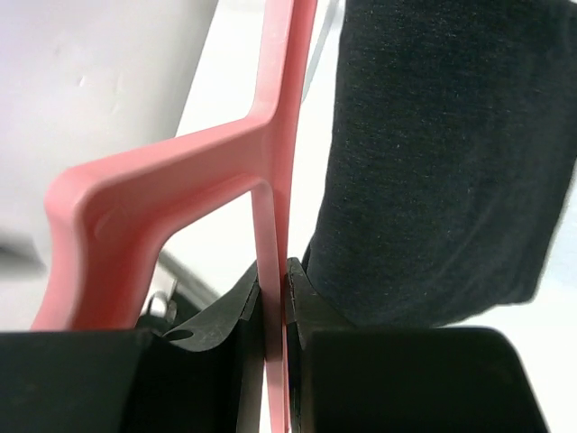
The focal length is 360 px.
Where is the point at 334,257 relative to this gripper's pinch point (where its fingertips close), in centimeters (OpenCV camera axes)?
(3.2, 0.4, 6.4)

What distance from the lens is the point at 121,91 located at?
0.632m

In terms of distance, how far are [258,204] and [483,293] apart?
0.273 meters

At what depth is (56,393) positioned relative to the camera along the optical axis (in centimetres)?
3.1

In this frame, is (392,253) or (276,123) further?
(392,253)

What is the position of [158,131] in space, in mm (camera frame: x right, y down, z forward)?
(-264, -176, 711)

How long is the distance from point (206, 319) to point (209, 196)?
2.9cm

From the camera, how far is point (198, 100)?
645 mm

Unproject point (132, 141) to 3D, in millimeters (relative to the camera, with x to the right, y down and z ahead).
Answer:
(-303, -150, 683)

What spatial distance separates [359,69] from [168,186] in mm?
158

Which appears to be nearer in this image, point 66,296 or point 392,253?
point 66,296

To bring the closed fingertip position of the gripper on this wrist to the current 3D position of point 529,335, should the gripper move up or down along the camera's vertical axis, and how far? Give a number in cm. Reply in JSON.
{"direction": "down", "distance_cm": 9.2}

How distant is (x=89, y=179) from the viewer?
6.3cm

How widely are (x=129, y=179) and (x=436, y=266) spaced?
0.750 ft

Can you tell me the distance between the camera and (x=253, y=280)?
0.114 m

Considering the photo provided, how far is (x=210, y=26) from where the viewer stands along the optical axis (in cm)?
64.2

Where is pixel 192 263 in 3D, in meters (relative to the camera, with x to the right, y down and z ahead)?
(-0.173, 0.079, 0.629)

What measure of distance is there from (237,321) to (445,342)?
0.187ft

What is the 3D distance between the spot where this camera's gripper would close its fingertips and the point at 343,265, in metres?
0.077

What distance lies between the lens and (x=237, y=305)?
0.304ft

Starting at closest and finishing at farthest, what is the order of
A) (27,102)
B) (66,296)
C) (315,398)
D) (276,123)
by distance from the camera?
(315,398) → (66,296) → (276,123) → (27,102)

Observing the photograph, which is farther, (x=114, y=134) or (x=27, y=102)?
(x=114, y=134)

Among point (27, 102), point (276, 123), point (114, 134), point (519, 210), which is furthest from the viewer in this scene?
point (114, 134)

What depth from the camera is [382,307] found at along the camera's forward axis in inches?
9.43

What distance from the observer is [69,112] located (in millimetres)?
585

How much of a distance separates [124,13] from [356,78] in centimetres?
56.5

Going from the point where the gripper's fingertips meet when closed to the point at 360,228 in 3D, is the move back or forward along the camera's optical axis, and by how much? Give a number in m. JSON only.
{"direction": "forward", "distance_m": 0.063}
